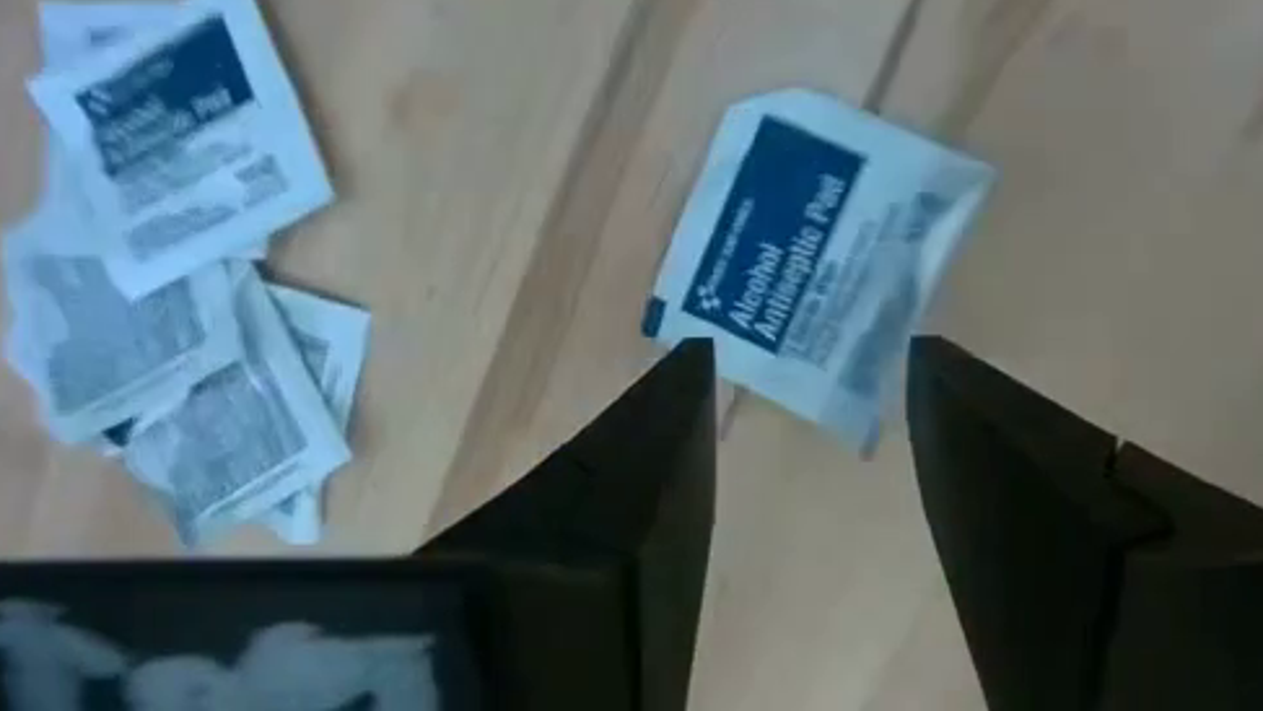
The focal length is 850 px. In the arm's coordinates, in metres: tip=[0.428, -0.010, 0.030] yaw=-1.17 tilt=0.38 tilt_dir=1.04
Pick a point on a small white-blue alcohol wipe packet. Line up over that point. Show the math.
Small white-blue alcohol wipe packet: pixel (833, 206)
Spot straight below the gripper: (857, 345)
Error right in the picture ≈ -0.004 m
Error up in the picture ≈ 0.023 m
Picture right, in the arm's axes = (cos(yaw), sin(yaw)) = (cos(-1.17), sin(-1.17)) = (0.390, -0.921)
Picture up, in the arm's axes = (-sin(yaw), cos(yaw)) = (0.921, 0.390)
Move = error right × picture right + error up × picture up = -0.004 × (0.390, -0.921) + 0.023 × (0.921, 0.390) = (0.020, 0.013) m
New position = tip + move = (0.428, -0.010) + (0.020, 0.013) = (0.448, 0.003) m
Length of the move = √(0.020² + 0.013²) = 0.024 m
Lined up already (within 0.02 m)? 0.024 ≥ 0.02, so no
